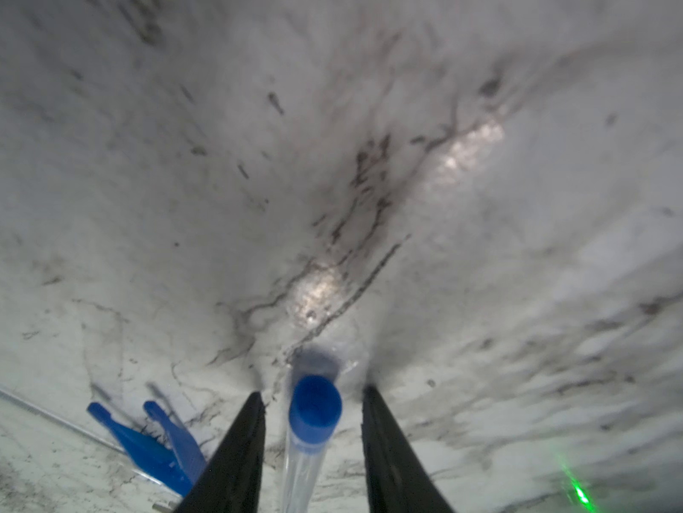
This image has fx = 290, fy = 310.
(1) What's the distance to the blue cap at (x=314, y=405) from the camera position? No need to be exact.
Solution: Around 87 millimetres.
(2) For the spot at pixel (x=33, y=88) and the spot at pixel (x=89, y=452), whose distance to the camera is larger?
Solution: The spot at pixel (x=89, y=452).
(3) which one is more distant the spot at pixel (x=626, y=465) or the spot at pixel (x=250, y=244)
Solution: The spot at pixel (x=626, y=465).
(4) Determine whether the spot at pixel (x=424, y=247) is positioned at a distance of less than 100 millimetres from the camera. Write 1 for yes and 0 for no.
Solution: 1
(5) Tell me how far into the scene the spot at pixel (x=88, y=439) sits, measured from the camera. No need to be exact.
Solution: Around 126 millimetres.
(6) What's the depth to the spot at pixel (x=246, y=336)? No need to be exact.
Solution: Around 82 millimetres.
